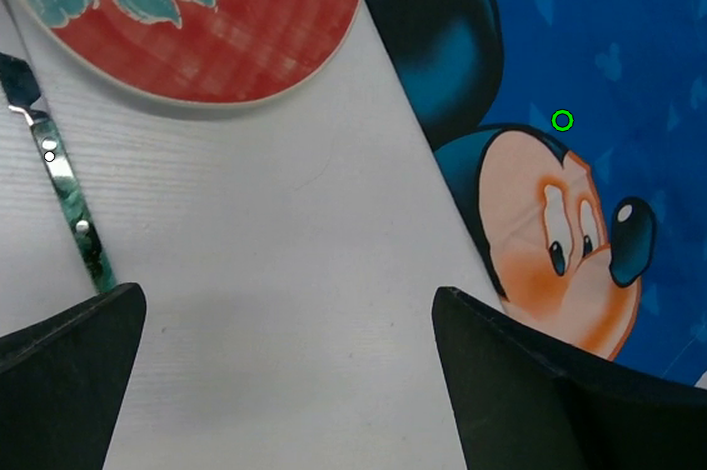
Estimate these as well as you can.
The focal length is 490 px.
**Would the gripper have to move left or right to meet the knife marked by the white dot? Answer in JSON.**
{"answer": "left"}

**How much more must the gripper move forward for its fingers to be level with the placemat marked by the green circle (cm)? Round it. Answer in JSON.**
{"answer_cm": 27}

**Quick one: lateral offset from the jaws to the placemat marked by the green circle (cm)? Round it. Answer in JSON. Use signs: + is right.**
{"right_cm": 23}

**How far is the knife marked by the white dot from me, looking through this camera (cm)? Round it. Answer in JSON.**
{"answer_cm": 25}

